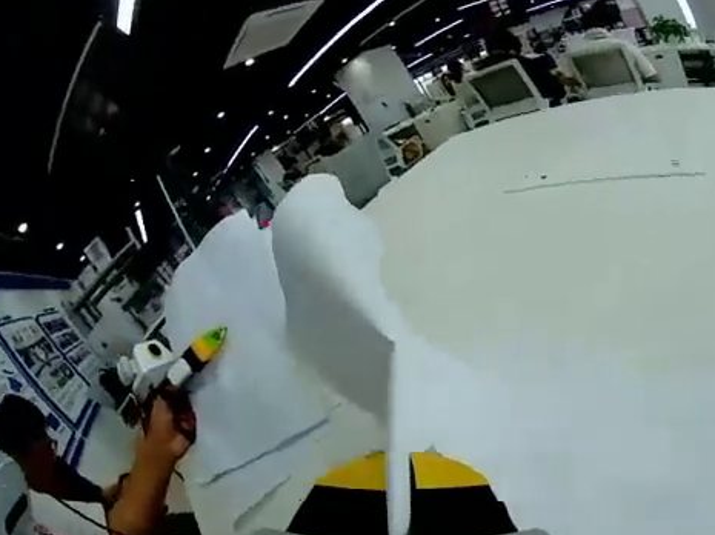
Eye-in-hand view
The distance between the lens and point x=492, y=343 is 0.219 m.
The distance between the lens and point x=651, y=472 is 0.078 m.
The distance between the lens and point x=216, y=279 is 0.373 m.
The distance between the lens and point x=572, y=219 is 0.281 m.
